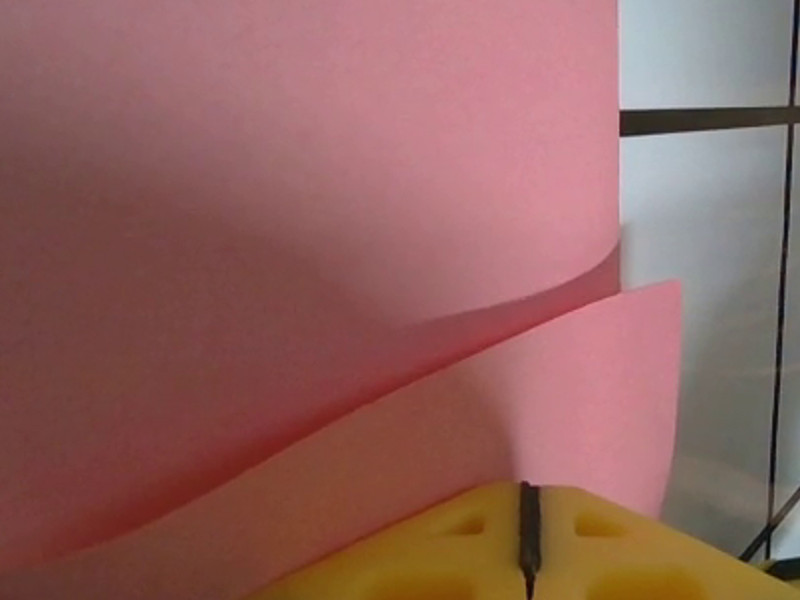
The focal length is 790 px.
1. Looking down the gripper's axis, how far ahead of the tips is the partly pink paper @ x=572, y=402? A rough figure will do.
2 cm
